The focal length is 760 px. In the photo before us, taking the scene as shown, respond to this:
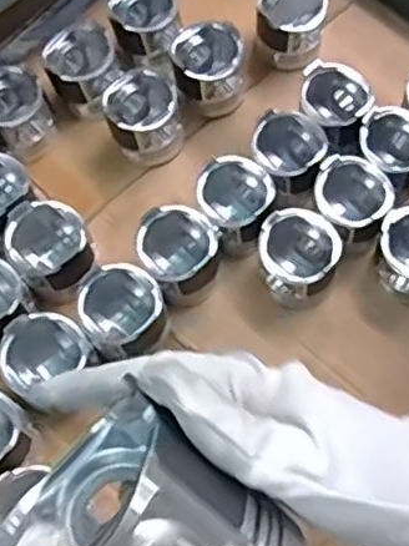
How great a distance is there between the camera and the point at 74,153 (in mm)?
912

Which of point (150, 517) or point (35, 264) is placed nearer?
point (150, 517)

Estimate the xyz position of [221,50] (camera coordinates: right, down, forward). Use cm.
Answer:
(2.2, -26.9, 91.5)

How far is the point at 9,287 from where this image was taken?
0.798 m

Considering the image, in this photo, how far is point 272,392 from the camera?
0.279m

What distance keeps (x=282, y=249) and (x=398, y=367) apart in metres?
0.181

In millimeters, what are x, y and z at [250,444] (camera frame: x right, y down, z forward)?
(15, 56, 249)

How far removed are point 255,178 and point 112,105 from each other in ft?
0.633

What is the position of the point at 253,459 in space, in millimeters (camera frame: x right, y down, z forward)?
(17, 61, 251)

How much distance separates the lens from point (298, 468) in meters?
0.254

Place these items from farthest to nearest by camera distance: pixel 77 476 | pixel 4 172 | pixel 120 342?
1. pixel 4 172
2. pixel 120 342
3. pixel 77 476

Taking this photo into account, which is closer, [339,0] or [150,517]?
[150,517]

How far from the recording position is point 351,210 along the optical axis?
0.865m

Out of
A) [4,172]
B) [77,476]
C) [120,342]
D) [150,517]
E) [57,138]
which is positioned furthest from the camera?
[57,138]

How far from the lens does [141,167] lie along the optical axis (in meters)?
0.923

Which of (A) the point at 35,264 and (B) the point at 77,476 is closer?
(B) the point at 77,476

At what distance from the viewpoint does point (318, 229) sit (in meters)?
0.798

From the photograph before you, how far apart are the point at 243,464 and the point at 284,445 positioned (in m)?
0.016

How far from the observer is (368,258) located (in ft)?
2.769

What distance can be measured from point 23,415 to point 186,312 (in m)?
0.191

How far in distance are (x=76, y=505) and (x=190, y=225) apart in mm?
549

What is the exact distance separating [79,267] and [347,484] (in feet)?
1.954

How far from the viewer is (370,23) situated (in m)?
1.000
